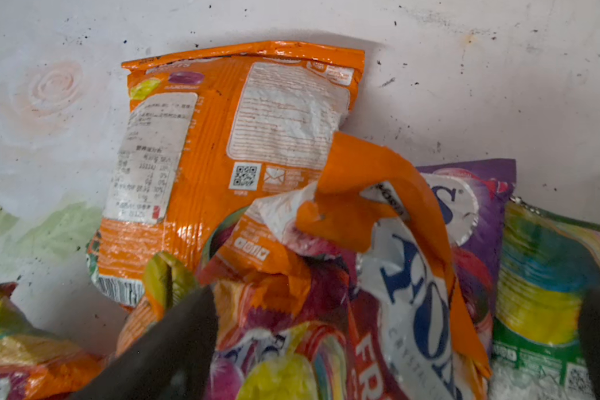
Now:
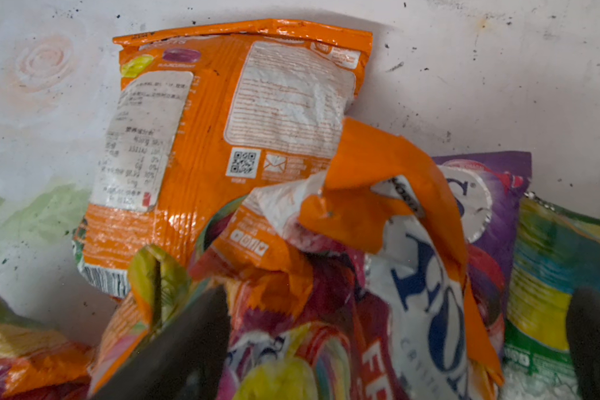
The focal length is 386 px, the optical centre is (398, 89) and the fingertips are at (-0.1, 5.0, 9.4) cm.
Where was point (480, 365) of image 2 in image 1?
[469, 359]
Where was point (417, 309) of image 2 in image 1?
[403, 302]
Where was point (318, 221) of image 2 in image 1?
[312, 224]
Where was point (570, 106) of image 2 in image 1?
[552, 114]
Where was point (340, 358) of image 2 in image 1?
[337, 353]
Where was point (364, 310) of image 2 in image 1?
[357, 306]
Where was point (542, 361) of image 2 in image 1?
[528, 356]
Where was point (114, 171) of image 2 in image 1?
[126, 187]
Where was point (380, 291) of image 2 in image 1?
[371, 288]
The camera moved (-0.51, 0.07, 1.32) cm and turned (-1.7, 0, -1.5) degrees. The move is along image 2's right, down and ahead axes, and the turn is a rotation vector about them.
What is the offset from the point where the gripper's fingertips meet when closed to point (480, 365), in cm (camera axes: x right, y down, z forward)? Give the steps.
In image 1: (469, 359)
Lens distortion: small, but non-square pixels can throw off triangulation
Estimated depth ≈ 14.3 cm
Right of the camera ≈ 3.1 cm
Down from the camera ≈ 9.5 cm
From the fingertips = (right, down, depth) − fingertips = (3.1, 9.5, 14.3) − (-0.1, 5.0, 9.4) = (3.2, 4.5, 4.9) cm
Would closing now pinch that exact spot? no
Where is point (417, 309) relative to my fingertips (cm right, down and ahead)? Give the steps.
In image 1: (403, 302)
Lens distortion: small
Without the rotation = (403, 302) rotated by (1.7, 0, 1.5) degrees = (398, 287)
Shift in y = 287 − 309 = -22 px
Pixels from centre = 287 − 89 = 198 px
Depth = (focal length × move down − pixels from centre × move ahead) ÷ shift = (386 × 0.07 − 198 × 1.32) ÷ (-22) = (27.02 − 261.36) ÷ (-22) = -234.34 ÷ (-22) = 10.7 cm
Right of the camera ≈ 0.5 cm
Down from the camera ≈ 5.7 cm
From the fingertips = (right, down, depth) − fingertips = (0.5, 5.7, 10.7) − (-0.1, 5.0, 9.4) = (0.6, 0.7, 1.3) cm
Would closing now pinch that exact spot? maybe
